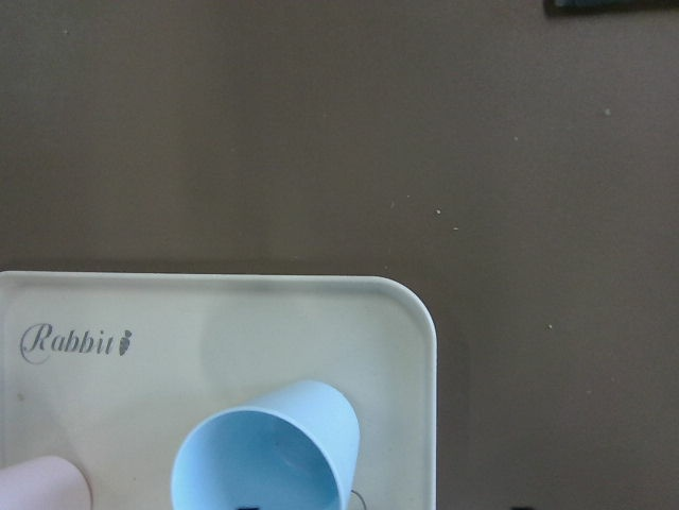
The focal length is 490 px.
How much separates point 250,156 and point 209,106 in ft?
0.14

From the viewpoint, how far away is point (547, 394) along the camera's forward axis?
0.25 meters

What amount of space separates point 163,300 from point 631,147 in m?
0.27

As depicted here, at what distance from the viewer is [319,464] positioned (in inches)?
10.55

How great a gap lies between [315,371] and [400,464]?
0.226ft

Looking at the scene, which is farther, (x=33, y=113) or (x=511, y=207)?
(x=33, y=113)

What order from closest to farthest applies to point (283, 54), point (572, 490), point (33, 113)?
point (572, 490) → point (283, 54) → point (33, 113)

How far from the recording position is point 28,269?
33.0 centimetres

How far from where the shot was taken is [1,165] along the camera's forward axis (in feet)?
1.10

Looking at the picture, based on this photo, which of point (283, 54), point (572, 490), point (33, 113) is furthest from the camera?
point (33, 113)

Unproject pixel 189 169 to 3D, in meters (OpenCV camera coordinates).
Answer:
(-0.093, -0.051, 0.301)

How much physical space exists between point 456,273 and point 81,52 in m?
0.28

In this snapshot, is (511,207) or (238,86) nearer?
(511,207)

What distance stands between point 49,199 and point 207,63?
0.14 m

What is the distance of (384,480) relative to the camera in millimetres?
273

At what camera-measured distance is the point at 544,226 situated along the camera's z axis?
25.4cm

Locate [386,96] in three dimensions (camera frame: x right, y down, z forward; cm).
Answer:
(2.5, -8.7, 27.2)

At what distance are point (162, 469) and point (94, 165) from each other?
0.649ft

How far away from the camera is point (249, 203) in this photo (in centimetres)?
29.2

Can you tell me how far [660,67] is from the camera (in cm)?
24.0

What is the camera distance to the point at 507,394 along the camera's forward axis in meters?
0.26

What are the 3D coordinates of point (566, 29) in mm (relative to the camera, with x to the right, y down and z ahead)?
(115, -115, 250)
